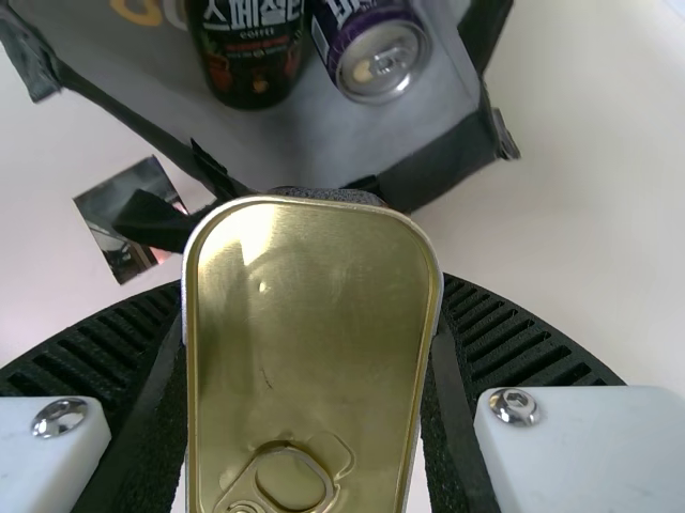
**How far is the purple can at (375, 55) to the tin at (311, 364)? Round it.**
Approximately 0.18 meters.

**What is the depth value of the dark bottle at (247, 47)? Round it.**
Approximately 0.23 meters.

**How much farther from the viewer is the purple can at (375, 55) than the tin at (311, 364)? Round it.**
Approximately 0.12 meters.

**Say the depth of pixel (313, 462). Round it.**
Approximately 0.10 meters.

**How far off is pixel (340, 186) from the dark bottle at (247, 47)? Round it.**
Approximately 0.10 meters.

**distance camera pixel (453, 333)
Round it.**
Approximately 0.09 meters.

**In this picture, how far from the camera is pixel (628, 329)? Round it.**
Approximately 0.26 meters.

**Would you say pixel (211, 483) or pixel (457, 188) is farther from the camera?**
Pixel (457, 188).

